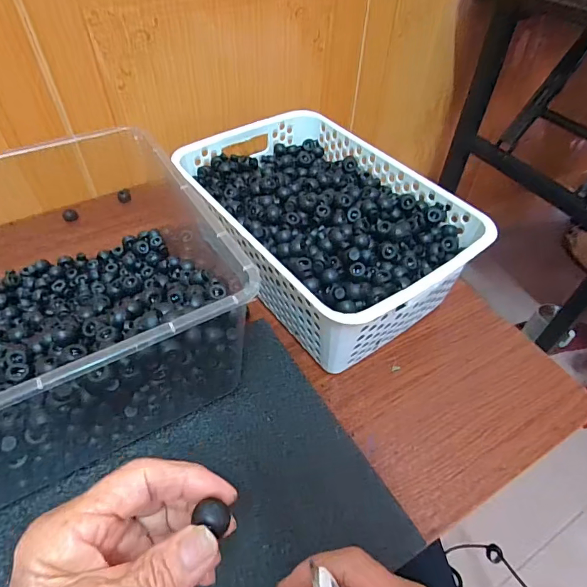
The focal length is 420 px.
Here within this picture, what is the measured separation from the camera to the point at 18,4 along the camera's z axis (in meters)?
0.428

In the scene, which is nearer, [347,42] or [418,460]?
[418,460]

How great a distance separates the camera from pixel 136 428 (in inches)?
13.69

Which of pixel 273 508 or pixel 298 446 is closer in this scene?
pixel 273 508

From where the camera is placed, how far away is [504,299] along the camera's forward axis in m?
1.205

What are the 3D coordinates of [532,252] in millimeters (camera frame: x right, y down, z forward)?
(810, -139, 1417)

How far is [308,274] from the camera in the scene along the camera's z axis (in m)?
0.367

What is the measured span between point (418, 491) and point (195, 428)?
0.198 m

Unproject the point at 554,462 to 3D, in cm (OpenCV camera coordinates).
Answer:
(53.1, 34.4, 85.1)

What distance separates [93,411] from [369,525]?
0.727 ft

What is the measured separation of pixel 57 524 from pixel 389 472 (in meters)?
0.265

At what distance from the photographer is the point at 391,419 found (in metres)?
0.391

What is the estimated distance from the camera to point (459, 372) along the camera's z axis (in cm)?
42.8

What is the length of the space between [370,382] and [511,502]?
0.621 metres

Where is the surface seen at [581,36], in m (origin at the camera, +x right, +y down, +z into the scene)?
(0.447, -0.400, 0.651)

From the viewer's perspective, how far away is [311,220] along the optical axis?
1.382 ft

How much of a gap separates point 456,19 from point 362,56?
19.1 cm

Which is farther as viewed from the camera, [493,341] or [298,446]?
[493,341]

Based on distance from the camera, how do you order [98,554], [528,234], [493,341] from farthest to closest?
[528,234], [493,341], [98,554]

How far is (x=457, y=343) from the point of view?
449mm

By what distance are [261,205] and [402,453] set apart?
27.2cm

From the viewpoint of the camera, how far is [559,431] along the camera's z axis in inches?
15.36

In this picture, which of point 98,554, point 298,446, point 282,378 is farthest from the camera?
point 282,378
